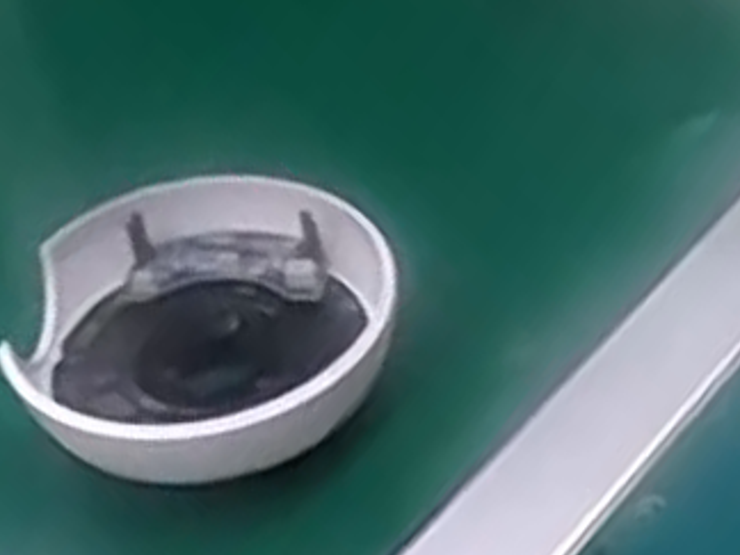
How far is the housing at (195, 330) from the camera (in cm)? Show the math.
Edges: (0, 345), (390, 343)
Actual size ≈ 12.3 cm
Size in pixels = √((390 - 0)² + (345 - 343)²) = 390 px
Focal length ≈ 1550 px
Distance from the camera = focal length · actual size / size in pixels = 1550 · 12.3 / 390 = 48.9 cm
